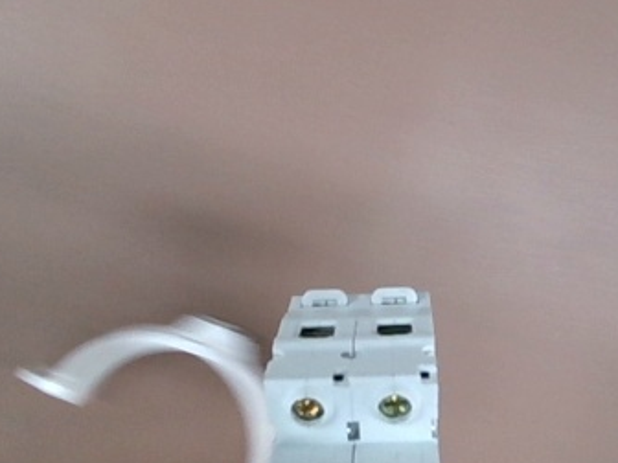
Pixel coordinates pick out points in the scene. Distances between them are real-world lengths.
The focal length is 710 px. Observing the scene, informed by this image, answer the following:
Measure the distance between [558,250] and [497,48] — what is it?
10.9cm

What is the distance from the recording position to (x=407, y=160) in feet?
1.208

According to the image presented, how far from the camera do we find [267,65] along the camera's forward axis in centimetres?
37.6

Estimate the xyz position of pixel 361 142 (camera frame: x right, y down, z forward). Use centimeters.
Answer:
(2.8, -4.6, 37.1)

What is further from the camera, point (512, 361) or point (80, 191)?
point (80, 191)

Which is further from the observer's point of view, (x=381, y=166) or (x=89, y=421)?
(x=89, y=421)

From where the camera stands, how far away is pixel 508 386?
1.202 feet

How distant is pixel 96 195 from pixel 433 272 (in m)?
0.182

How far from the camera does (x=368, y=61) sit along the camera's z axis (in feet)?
1.210

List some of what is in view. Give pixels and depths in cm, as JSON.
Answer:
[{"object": "breaker", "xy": [352, 436], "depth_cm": 14.7}]

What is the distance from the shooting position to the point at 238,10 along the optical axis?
377 mm

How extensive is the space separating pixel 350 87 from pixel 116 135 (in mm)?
125

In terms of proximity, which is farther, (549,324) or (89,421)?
(89,421)

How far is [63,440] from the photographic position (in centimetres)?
40.2

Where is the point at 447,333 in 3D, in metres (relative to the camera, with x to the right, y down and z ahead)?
(0.074, 0.054, 0.370)

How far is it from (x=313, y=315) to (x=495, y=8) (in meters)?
0.247

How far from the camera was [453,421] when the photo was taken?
371 mm

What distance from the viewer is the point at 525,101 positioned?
35.8 centimetres
